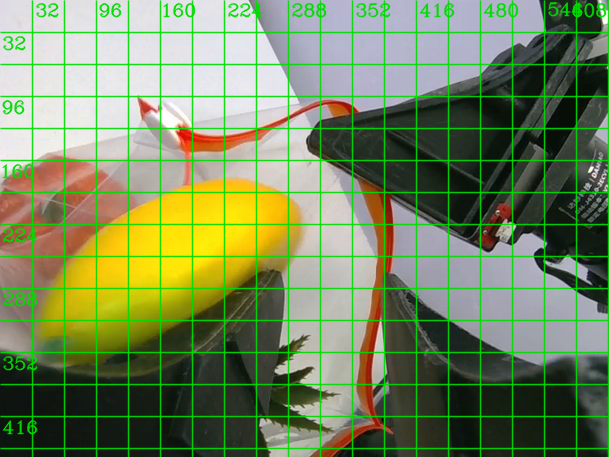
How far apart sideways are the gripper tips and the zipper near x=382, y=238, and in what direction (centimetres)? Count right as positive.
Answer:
+2.4
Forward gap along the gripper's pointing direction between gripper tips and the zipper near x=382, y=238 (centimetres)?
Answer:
5.0
